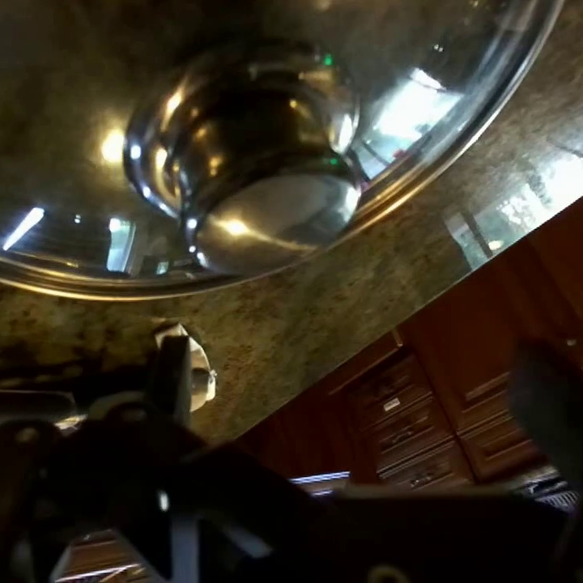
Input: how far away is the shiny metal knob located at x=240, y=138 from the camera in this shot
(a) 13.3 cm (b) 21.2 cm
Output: a
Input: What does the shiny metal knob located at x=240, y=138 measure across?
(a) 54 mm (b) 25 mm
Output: a
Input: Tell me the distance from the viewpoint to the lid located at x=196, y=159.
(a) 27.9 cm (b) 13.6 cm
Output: b
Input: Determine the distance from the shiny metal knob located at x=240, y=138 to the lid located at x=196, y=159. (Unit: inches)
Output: 0.4 in
